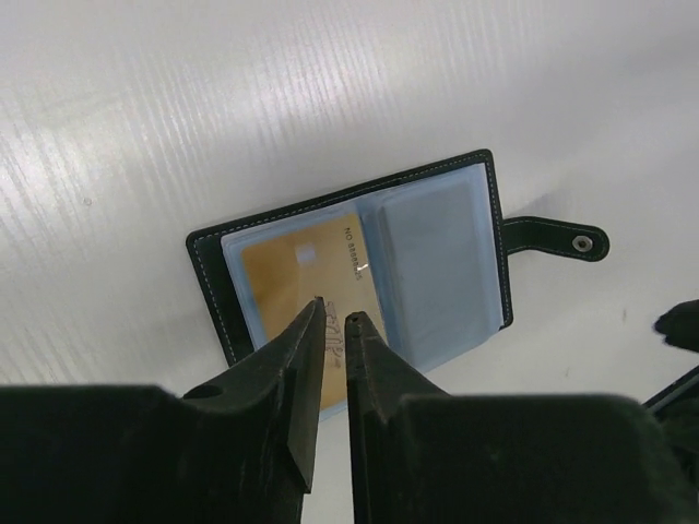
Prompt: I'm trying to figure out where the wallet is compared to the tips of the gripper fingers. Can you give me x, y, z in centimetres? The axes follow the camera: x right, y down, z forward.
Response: (3.3, -2.8, 5.6)

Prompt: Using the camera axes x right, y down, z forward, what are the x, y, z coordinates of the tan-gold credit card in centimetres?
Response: (-2.3, 0.0, 18.4)

